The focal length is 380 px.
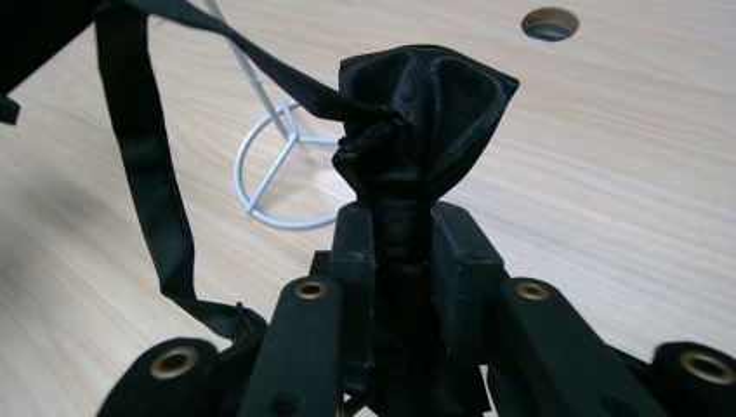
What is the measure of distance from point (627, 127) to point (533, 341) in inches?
11.51

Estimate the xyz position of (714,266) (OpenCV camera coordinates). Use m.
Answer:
(0.211, 0.036, 0.228)

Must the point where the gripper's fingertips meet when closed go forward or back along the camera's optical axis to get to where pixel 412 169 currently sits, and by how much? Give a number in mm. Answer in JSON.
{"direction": "back", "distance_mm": 18}

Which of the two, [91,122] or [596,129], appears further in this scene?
[91,122]

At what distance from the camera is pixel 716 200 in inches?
9.64

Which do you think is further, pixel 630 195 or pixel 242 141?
pixel 242 141

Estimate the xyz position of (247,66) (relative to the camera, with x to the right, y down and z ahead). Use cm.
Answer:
(-7.7, -9.1, 24.3)

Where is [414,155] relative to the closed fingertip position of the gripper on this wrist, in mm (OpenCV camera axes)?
(3, -20, -18)

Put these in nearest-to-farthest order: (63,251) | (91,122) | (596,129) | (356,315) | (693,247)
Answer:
1. (356,315)
2. (693,247)
3. (596,129)
4. (63,251)
5. (91,122)

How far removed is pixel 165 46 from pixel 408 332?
19.75 inches

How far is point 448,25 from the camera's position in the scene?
1.223ft

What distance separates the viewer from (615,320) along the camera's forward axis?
22.6cm

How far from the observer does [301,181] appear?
319mm

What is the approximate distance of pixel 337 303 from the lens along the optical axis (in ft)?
0.22

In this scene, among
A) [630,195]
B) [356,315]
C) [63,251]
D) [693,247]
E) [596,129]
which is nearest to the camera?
[356,315]

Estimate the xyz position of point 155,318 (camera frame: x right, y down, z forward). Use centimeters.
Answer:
(-16.2, 8.5, 28.7)

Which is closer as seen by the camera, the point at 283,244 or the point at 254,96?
the point at 283,244

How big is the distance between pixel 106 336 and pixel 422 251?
30.2cm

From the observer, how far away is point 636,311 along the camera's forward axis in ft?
0.74

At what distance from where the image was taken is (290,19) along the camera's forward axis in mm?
430

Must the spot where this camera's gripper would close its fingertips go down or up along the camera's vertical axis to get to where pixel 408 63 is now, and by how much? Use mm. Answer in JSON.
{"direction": "up", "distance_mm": 42}

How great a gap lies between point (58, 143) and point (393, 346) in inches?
19.12

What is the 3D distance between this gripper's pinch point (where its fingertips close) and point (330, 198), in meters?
0.20

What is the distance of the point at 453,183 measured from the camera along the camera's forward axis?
3.80 inches

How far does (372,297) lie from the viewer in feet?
0.25

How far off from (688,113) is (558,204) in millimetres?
123

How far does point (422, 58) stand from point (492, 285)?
5.6cm
